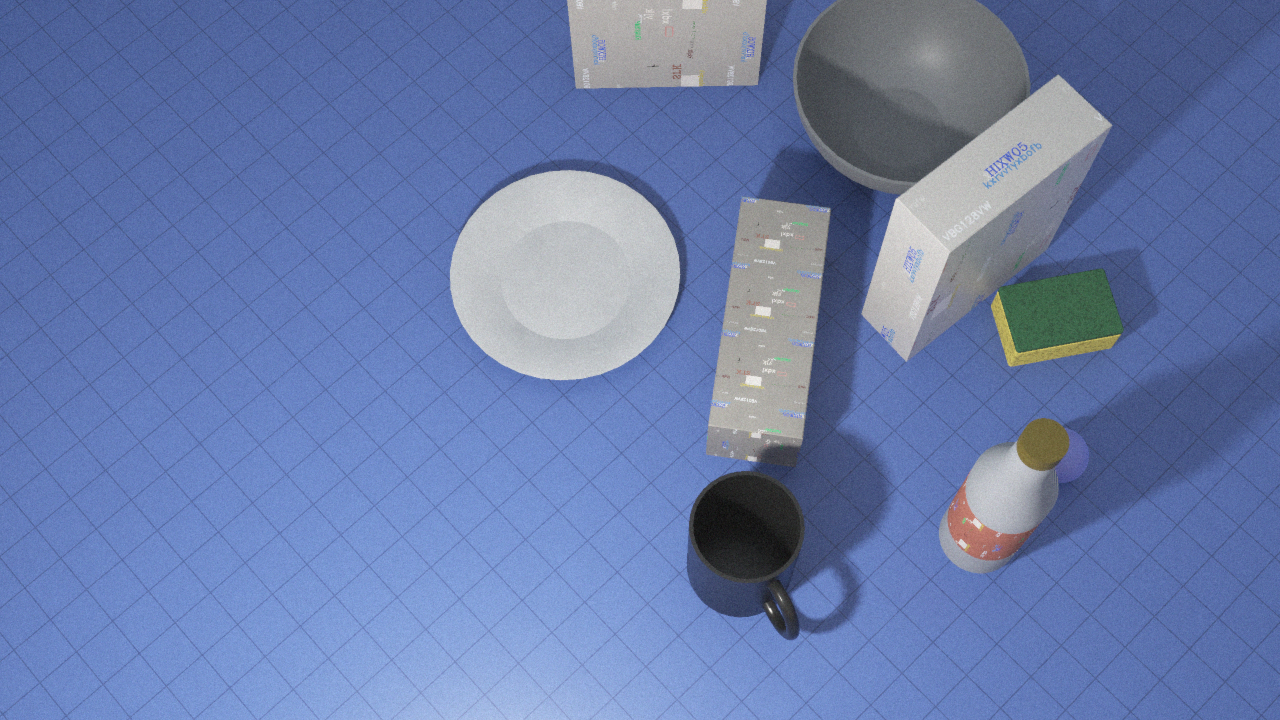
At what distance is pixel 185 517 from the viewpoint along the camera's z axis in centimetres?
122.5

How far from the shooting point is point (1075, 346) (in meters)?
1.242

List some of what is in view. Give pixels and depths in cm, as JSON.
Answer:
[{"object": "plate", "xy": [565, 275], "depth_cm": 129.2}, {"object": "box", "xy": [768, 332], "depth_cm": 119.8}]

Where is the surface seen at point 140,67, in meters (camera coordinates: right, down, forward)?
(-0.438, -0.256, 1.375)

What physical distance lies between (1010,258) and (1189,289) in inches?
6.76

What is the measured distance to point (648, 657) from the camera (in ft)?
3.871

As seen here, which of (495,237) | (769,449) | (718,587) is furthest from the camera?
(495,237)

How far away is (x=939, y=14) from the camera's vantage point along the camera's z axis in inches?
52.03

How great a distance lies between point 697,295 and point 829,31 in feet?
0.820

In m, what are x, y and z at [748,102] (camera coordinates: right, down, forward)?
(0.094, -0.222, 1.353)

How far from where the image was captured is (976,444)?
123.8 cm

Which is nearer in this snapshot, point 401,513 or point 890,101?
point 401,513

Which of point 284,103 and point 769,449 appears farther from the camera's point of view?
point 284,103

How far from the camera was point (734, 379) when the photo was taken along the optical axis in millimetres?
1184

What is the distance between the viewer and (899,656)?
117.8cm

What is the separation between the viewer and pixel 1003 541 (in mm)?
1111

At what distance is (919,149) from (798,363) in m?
0.258

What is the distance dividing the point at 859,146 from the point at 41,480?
0.720 meters
